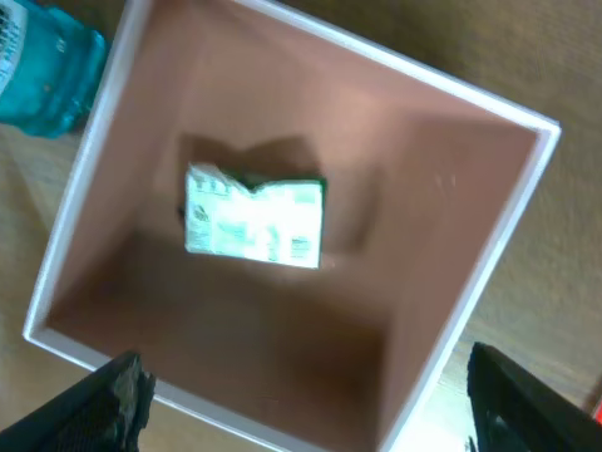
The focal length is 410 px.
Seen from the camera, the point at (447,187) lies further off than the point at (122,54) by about 3.3 inches.
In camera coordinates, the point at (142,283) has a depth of 11.4 inches.
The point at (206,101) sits 10.6 inches from the camera.
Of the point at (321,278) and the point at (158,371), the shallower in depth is the point at (158,371).
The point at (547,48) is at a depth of 10.1 inches.
